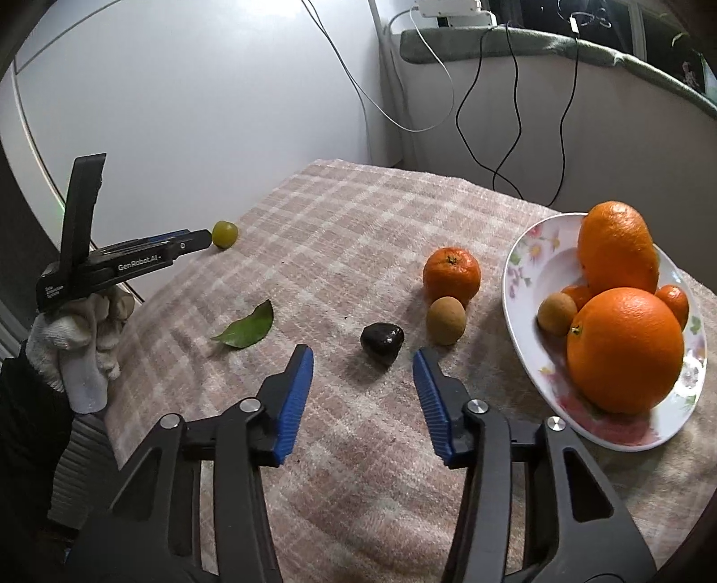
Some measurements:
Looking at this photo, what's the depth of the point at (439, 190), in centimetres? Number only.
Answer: 27.8
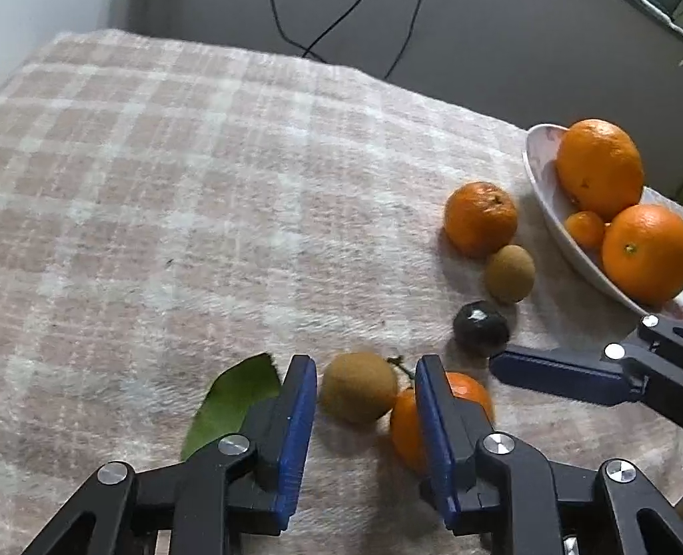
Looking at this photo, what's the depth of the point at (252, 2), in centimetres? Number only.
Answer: 43.9
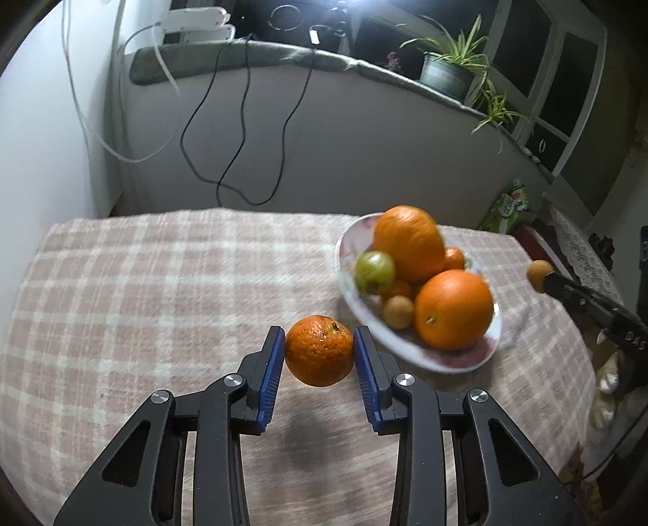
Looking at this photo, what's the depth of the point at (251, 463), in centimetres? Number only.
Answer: 11.1
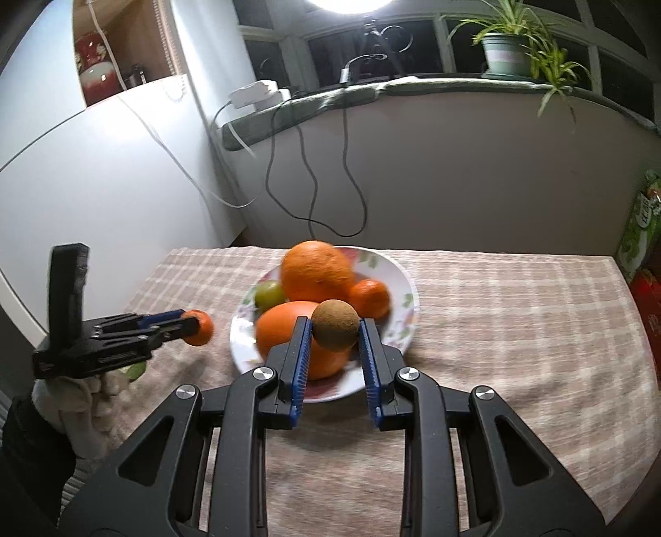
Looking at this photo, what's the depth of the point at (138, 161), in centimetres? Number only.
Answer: 40.6
